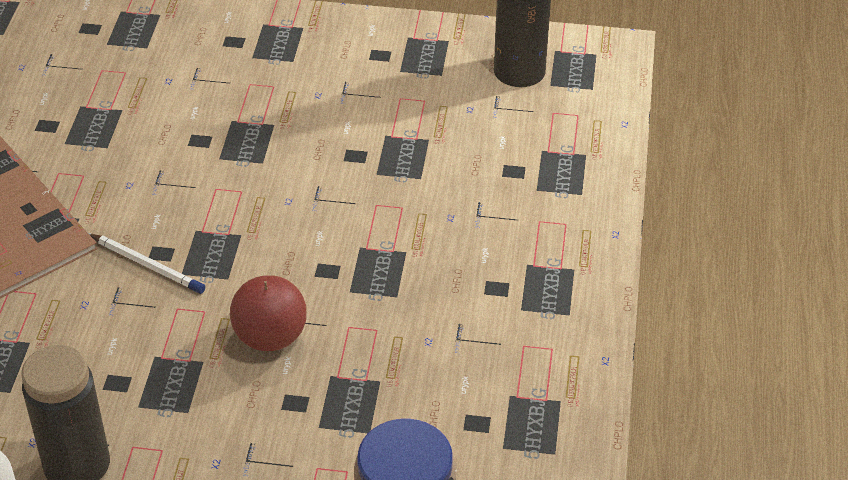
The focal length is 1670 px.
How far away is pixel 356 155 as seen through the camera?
6.005ft

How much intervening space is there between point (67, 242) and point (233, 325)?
23.0cm

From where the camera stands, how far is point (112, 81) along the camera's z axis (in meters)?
1.915

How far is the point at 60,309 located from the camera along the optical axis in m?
1.671

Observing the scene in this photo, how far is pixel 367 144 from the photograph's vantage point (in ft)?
6.046

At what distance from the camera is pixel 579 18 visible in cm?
323.1

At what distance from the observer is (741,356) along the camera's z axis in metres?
2.638

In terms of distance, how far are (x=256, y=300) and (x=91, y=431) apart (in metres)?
0.210

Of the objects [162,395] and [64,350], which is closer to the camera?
[64,350]

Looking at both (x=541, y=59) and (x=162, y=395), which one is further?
(x=541, y=59)

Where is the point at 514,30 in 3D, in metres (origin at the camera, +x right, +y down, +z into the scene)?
(0.100, -0.232, 1.854)

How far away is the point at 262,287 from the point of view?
5.250 feet

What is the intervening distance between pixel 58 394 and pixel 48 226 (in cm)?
36.0

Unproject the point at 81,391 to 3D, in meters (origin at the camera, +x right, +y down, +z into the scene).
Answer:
(-0.294, 0.130, 1.439)

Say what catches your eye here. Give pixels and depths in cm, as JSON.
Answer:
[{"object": "pencil", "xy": [149, 263], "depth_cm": 170.2}]

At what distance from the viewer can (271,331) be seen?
1.590 m

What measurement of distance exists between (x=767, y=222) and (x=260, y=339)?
1.459 metres

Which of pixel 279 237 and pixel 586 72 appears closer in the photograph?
pixel 279 237
